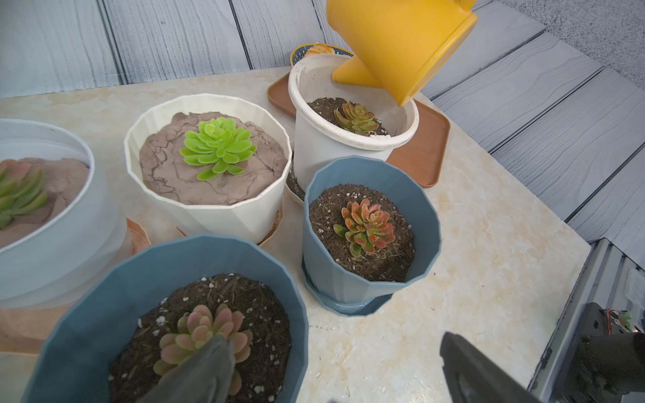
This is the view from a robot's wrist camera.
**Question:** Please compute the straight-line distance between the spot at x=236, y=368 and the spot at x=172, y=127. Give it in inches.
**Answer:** 8.3

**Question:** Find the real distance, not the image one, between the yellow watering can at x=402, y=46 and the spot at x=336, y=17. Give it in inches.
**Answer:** 2.9

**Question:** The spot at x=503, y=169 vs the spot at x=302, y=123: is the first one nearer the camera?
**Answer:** Nope.

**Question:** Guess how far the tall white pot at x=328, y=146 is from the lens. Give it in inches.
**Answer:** 10.1

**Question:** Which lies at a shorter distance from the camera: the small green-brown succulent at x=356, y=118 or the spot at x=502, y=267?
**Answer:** small green-brown succulent at x=356, y=118

